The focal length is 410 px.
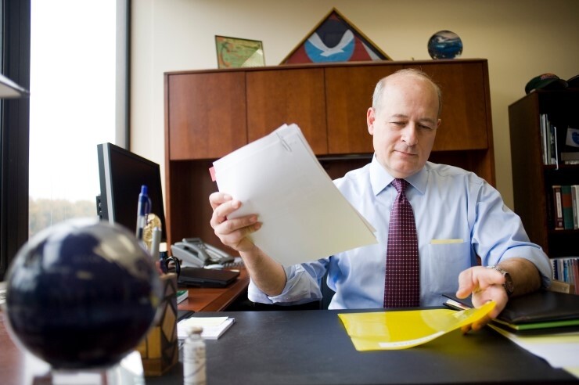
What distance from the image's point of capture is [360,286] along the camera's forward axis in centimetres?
127

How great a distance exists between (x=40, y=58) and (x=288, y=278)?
1674 millimetres

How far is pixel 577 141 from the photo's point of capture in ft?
8.43

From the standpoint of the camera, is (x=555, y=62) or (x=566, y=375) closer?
(x=566, y=375)

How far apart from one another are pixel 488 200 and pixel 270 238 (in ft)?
2.76

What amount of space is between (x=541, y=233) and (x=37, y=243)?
2.71 m

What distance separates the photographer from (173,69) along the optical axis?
9.63 ft

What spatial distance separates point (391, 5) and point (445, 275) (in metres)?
2.31

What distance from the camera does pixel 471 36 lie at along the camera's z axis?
2.91m

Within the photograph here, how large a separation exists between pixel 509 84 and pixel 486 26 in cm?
44

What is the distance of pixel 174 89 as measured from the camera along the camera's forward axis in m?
2.63

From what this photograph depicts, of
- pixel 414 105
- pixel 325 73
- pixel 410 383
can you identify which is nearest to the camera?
pixel 410 383

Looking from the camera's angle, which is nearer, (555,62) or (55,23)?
(55,23)

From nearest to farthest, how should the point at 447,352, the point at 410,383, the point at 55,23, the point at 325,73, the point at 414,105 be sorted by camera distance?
the point at 410,383 < the point at 447,352 < the point at 414,105 < the point at 55,23 < the point at 325,73

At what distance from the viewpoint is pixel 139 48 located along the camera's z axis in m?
2.96

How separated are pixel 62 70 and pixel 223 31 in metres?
1.20

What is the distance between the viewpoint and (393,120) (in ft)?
4.33

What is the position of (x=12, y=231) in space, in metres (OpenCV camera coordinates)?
(-1.16, 0.16, 1.71)

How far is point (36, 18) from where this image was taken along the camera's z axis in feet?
6.25

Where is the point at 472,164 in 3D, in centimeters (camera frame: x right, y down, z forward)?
(123, -19, 274)

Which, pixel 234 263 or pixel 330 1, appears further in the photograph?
pixel 330 1

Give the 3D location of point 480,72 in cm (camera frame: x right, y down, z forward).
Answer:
(118, -75, 252)

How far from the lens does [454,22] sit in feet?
9.54
